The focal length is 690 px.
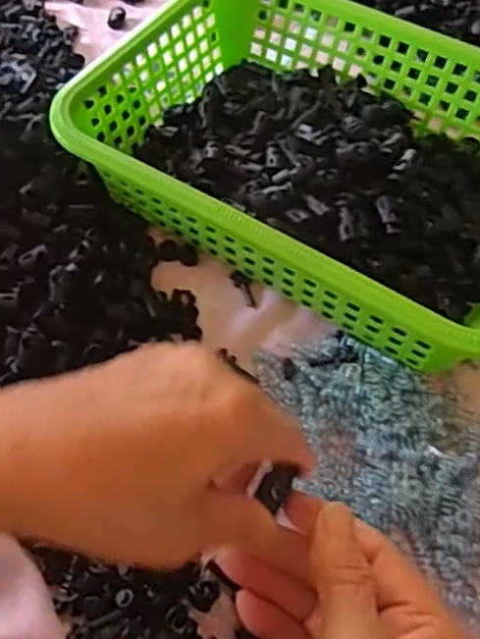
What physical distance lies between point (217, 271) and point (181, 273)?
0.076ft

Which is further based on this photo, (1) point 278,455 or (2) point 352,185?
(2) point 352,185

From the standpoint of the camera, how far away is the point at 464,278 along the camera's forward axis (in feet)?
1.41

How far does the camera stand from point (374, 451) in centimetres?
37.8

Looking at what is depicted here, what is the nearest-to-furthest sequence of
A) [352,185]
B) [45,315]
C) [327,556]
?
[327,556], [45,315], [352,185]

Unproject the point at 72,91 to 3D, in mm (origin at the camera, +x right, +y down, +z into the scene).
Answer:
(-104, -142, 408)

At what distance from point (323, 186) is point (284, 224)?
0.117 feet

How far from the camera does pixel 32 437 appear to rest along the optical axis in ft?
0.73

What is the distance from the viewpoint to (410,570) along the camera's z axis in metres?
0.29

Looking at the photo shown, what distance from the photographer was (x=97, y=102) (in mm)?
427

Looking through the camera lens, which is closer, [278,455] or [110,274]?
[278,455]

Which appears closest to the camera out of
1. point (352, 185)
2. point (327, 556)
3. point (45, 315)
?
point (327, 556)

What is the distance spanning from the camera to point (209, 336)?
1.372 ft

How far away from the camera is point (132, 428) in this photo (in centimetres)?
23.6

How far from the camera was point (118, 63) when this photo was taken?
0.43m

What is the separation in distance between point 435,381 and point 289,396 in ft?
0.27

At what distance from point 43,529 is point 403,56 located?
383 millimetres

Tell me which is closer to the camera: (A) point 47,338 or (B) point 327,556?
(B) point 327,556

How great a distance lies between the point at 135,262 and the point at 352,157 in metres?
0.15

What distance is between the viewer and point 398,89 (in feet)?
1.59

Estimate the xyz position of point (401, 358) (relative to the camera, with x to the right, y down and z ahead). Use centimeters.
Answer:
(8.6, 1.9, 40.1)

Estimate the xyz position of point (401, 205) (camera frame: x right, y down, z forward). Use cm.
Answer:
(9.5, -7.0, 42.9)

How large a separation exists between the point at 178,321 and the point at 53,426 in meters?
0.19
